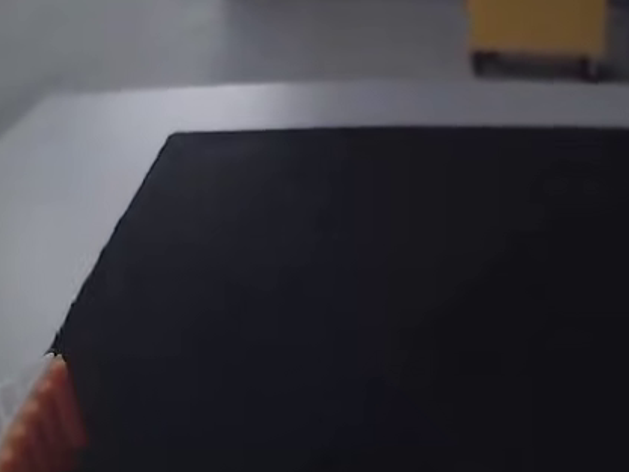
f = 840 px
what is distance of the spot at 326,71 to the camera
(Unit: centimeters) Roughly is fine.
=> 426
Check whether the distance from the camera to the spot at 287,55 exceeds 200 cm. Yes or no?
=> Yes.
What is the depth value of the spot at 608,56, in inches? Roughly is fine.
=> 173
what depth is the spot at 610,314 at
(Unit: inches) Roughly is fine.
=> 21
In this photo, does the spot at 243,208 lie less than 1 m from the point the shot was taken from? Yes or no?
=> Yes.
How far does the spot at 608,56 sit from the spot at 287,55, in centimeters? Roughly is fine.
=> 184
